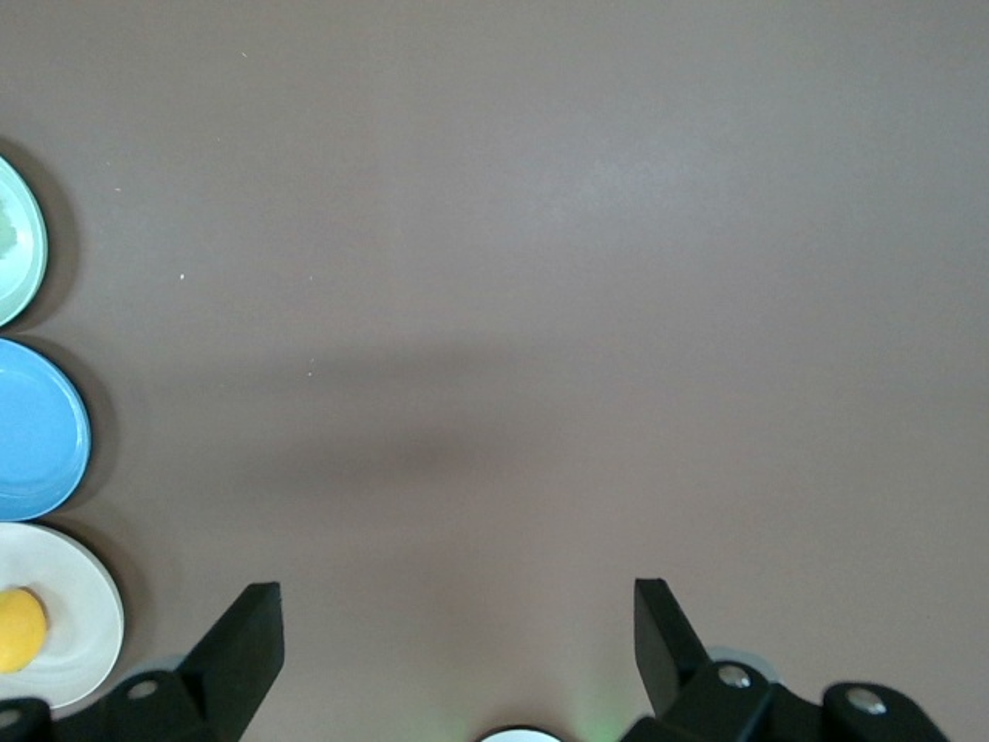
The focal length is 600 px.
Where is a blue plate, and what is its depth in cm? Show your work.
Pixel: (42, 410)
Edges: (45, 359), (45, 512)
Apparent size = 512 - 359 = 153 px
Actual size ~ 16.3 cm
Depth = focal length * actual size / apparent size = 600 * 16.3 / 153 = 63.9 cm
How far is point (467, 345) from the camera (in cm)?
59.8
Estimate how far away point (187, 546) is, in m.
0.650
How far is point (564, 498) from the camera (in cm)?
62.5
